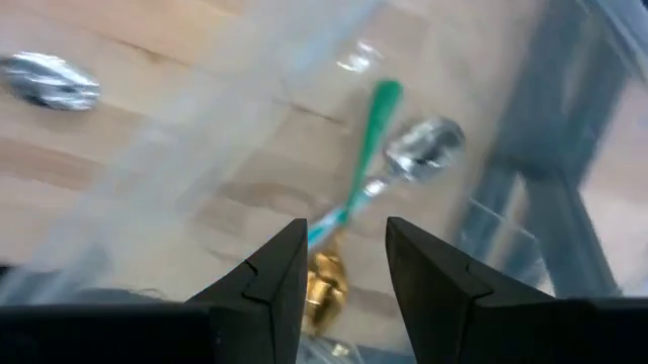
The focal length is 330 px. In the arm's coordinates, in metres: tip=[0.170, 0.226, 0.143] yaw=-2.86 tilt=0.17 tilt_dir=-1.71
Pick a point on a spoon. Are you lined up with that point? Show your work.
Spoon: pixel (423, 151)
Where the gripper would land: (321, 165)
Gap right in the picture ≈ 0.083 m
Gap up in the picture ≈ 0.010 m
Picture right, in the arm's axes = (cos(yaw), sin(yaw)) = (cos(-2.86), sin(-2.86)) = (-0.961, -0.278)
Picture up, in the arm's axes = (-sin(yaw), cos(yaw)) = (0.278, -0.961)
Move = gap right × picture right + gap up × picture up = 0.083 × (-0.961, -0.278) + 0.010 × (0.278, -0.961) = (-0.077, -0.033) m
Goal = tip + move = (0.170, 0.226) + (-0.077, -0.033) = (0.093, 0.193) m
Length of the move = √((-0.077)² + (-0.033)²) = 0.084 m
Lined up (within 0.02 m)? 0.084 ≥ 0.02, so no
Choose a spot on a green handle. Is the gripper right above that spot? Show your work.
Green handle: pixel (388, 91)
Where the gripper would land: (321, 165)
Gap right in the picture ≈ 0.052 m
Gap up in the picture ≈ 0.057 m
Picture right, in the arm's axes = (cos(yaw), sin(yaw)) = (cos(-2.86), sin(-2.86)) = (-0.961, -0.278)
Picture up, in the arm's axes = (-sin(yaw), cos(yaw)) = (0.278, -0.961)
Move = gap right × picture right + gap up × picture up = 0.052 × (-0.961, -0.278) + 0.057 × (0.278, -0.961) = (-0.034, -0.069) m
Goal = tip + move = (0.170, 0.226) + (-0.034, -0.069) = (0.136, 0.157) m
Length of the move = √((-0.034)² + (-0.069)²) = 0.077 m
Lined up (within 0.02 m)? 0.077 ≥ 0.02, so no
